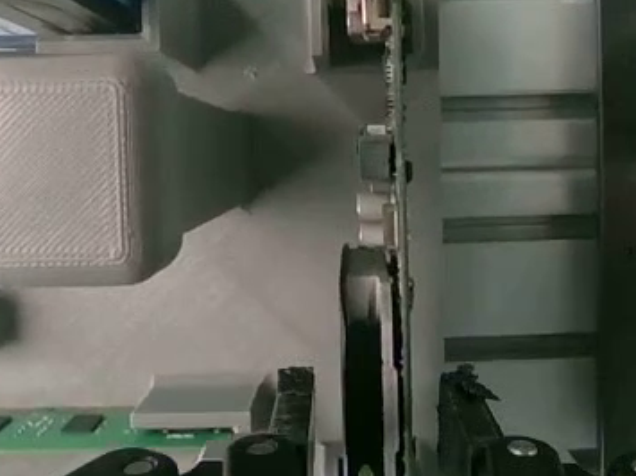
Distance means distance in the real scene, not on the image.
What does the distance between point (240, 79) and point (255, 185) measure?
0.034 metres

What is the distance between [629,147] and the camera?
0.210 meters

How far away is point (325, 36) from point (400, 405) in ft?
0.310

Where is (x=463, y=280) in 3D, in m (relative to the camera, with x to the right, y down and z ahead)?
(0.048, 0.014, 0.234)

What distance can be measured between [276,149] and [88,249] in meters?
0.141

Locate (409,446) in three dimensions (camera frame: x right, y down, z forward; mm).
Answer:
(20, 46, 159)

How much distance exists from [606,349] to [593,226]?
1.56 inches

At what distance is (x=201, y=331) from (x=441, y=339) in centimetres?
7.8

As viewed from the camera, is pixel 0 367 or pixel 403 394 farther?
pixel 0 367

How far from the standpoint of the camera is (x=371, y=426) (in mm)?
157

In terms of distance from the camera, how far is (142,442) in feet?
0.690

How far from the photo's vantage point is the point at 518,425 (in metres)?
0.237

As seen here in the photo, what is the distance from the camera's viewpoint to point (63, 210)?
0.286ft

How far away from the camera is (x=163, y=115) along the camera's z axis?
0.093 meters

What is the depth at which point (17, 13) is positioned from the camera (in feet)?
0.531

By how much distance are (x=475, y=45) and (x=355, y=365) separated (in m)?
0.121

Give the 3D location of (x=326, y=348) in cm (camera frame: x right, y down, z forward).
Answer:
(0.3, 3.5, 23.3)

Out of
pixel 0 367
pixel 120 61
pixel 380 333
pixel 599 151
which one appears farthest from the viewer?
pixel 0 367

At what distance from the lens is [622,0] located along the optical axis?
204mm

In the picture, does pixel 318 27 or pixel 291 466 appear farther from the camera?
pixel 318 27

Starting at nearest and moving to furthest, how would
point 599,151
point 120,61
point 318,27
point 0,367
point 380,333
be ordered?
1. point 120,61
2. point 380,333
3. point 318,27
4. point 599,151
5. point 0,367

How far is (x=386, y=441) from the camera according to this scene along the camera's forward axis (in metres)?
0.157
